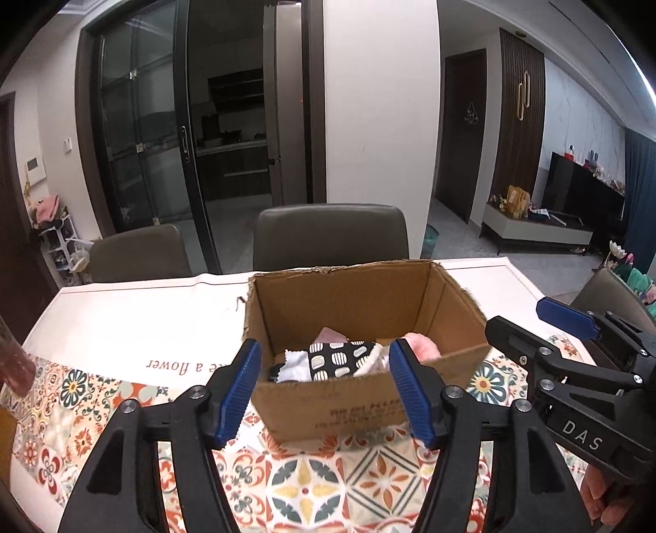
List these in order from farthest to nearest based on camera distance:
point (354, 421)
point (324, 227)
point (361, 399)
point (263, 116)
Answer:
1. point (263, 116)
2. point (324, 227)
3. point (354, 421)
4. point (361, 399)

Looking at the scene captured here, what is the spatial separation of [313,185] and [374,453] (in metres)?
1.22

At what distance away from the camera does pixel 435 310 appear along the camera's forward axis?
1.033ft

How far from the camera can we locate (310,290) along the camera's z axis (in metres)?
0.31

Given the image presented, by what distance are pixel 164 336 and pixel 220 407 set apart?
0.42m

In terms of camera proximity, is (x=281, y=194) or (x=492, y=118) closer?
(x=281, y=194)

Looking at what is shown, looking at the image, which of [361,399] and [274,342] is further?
[274,342]

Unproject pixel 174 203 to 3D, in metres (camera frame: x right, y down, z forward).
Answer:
(-0.950, -0.476, 1.329)

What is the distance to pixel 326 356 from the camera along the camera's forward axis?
27.5 centimetres

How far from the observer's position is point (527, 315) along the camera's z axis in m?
0.42

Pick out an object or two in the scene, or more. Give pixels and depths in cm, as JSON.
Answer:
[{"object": "open brown corrugated cardboard box", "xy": [328, 404], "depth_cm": 20.0}]

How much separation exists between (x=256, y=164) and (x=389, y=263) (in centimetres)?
310.4

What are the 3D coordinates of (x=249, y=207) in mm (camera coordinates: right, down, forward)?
(-926, -875, 2902)

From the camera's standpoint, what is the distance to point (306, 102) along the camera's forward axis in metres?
1.00

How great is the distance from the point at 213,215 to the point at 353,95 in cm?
236.5

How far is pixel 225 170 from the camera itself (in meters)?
2.89

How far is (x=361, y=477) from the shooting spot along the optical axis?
0.733ft

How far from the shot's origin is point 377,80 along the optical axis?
0.91 meters
